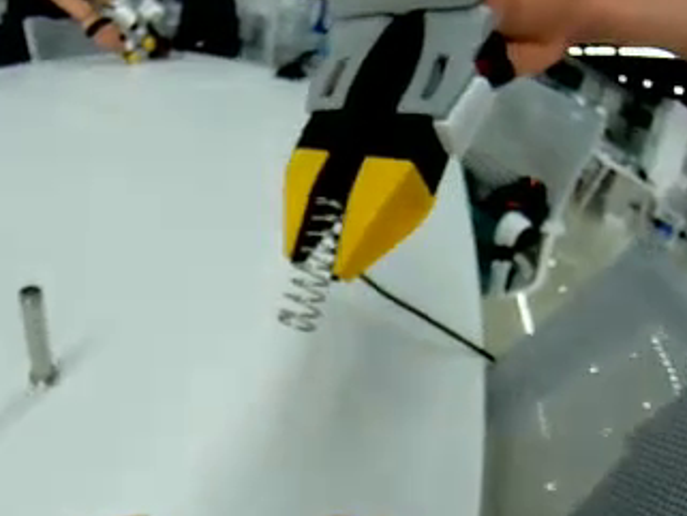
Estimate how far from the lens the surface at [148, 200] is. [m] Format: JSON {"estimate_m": 0.396}
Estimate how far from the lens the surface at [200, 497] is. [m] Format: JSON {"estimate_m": 0.170}
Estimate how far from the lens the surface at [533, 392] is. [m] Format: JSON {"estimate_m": 0.280}
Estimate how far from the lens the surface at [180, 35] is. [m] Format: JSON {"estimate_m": 1.991}
